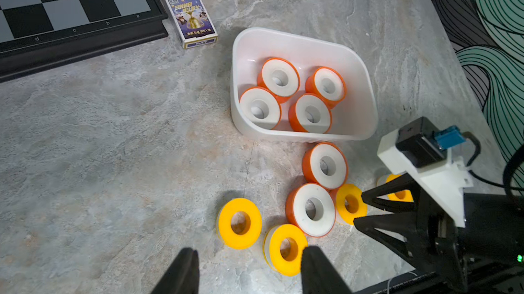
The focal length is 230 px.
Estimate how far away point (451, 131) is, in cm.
19.9
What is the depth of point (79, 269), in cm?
25.2
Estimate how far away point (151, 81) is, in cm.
34.3
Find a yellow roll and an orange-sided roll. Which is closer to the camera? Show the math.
Yellow roll: at (239, 241), depth ~ 29.9 cm
Orange-sided roll: at (324, 84), depth ~ 43.5 cm
Depths: 29.9 < 43.5
Closer: yellow roll
